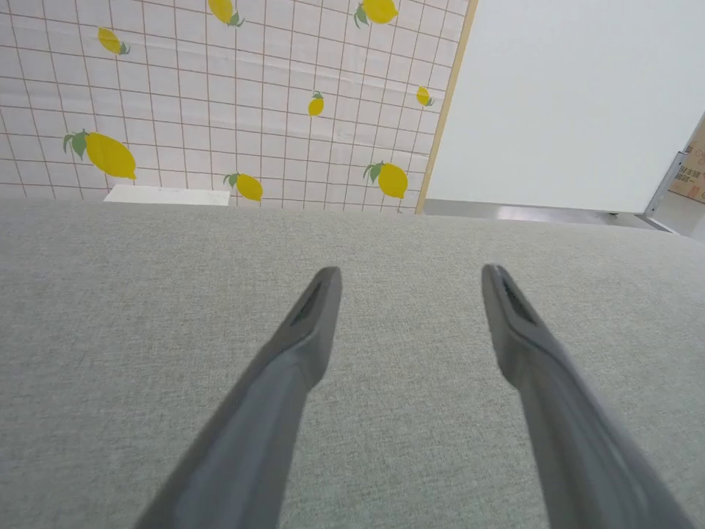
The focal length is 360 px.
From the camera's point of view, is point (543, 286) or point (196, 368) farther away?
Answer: Point (543, 286).
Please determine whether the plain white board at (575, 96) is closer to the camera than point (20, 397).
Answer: Nope.
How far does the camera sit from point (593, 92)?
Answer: 40 inches.
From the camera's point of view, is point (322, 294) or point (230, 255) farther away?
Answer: Point (230, 255).
